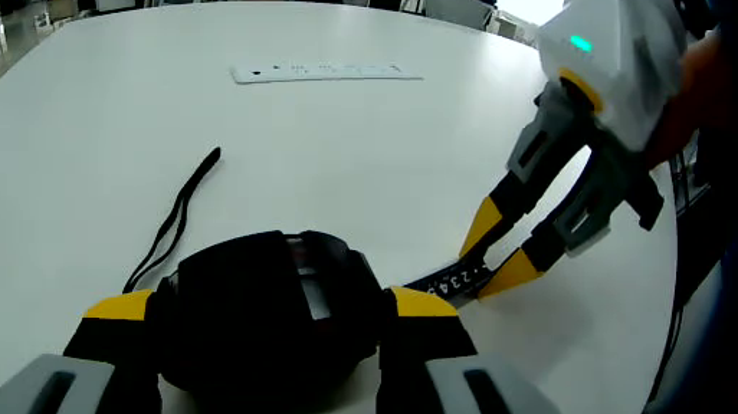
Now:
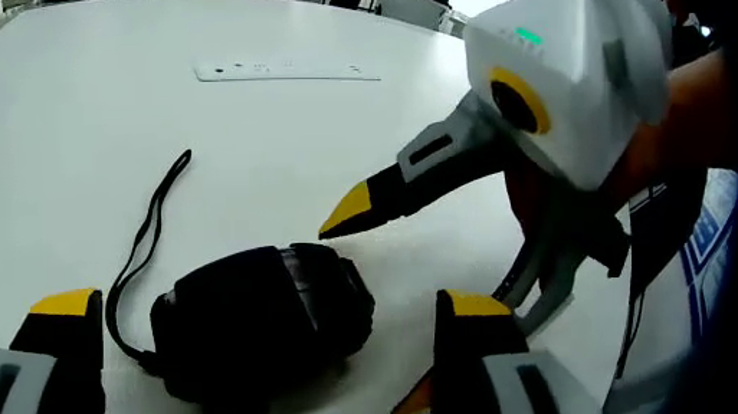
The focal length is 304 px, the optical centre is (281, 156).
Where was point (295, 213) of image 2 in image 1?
[322, 212]
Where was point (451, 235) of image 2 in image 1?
hidden
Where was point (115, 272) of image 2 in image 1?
[137, 264]
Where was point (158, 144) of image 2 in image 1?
[191, 144]
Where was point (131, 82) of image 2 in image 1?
[169, 86]
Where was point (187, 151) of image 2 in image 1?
[216, 149]
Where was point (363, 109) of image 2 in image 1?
[401, 109]
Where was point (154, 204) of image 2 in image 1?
[180, 201]
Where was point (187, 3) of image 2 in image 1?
[227, 11]
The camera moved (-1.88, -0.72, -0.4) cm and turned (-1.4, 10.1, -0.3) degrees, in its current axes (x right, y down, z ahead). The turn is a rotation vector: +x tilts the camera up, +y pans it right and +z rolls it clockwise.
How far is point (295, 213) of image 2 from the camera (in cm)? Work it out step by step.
Match in image 1: (322, 212)
Lens distortion: small
Corrected for the turn = (322, 212) rotated by (1.4, -10.1, 0.3) degrees = (268, 204)
Disparity in x = 268 - 295 = -27 px
Pixels from centre = 268 - 281 = -13 px
Depth = (focal length × move right - pixels from centre × move ahead) / disparity = (304 × (-1.88) - (-13) × (-0.4)) / (-27) = (-571.52 - 5.2) / (-27) = -576.72 / (-27) = 21.4 cm
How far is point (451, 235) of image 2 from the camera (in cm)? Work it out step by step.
Match in image 1: hidden, so can't triangulate
Depth ≈ 22.8 cm
